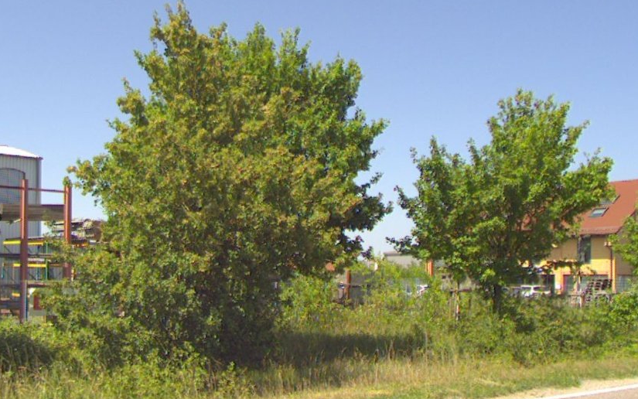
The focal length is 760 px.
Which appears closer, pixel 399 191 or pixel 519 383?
pixel 519 383

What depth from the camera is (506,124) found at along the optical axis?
19324 millimetres

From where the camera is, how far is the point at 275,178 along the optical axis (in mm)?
11793

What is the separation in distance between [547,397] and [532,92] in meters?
13.8

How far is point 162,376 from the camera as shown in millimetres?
9746

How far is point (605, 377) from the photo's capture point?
1106 cm

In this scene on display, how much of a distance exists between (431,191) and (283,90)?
7.72 meters

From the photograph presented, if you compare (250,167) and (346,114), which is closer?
(250,167)

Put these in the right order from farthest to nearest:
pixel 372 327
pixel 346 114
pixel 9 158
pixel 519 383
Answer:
pixel 9 158 → pixel 372 327 → pixel 346 114 → pixel 519 383

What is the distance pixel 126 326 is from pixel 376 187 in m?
8.17

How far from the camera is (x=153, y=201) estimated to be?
1202cm

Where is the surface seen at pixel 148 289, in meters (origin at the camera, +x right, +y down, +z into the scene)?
(-2.87, 1.45, 12.55)

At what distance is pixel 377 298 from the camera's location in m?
30.5

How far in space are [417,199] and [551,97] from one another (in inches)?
161

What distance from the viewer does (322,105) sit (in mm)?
19452

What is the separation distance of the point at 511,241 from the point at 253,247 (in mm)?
11102

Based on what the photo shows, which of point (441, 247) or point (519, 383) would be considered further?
point (441, 247)

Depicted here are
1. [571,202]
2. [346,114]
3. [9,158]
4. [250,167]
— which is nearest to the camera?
[250,167]

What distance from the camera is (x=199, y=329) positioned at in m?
13.0

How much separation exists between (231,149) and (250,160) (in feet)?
1.47

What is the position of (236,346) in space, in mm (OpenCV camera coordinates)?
(-1348, 2303, 12300)

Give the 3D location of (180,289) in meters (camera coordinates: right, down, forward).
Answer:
(-2.18, 1.36, 11.80)

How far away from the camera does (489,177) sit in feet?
66.2
